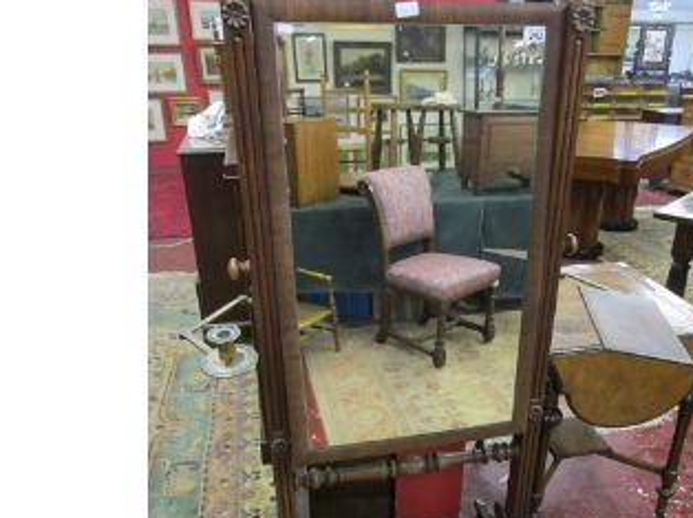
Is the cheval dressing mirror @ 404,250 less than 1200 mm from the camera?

No.

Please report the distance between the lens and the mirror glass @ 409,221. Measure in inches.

Roughly 62.4 in.

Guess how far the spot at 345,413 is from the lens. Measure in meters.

Roughly 1.669 m.

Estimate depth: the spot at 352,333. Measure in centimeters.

Roughly 162.5 cm.

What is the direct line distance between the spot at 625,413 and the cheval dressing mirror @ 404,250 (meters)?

Roughly 0.828 m.

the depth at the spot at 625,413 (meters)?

Roughly 2.008 m.

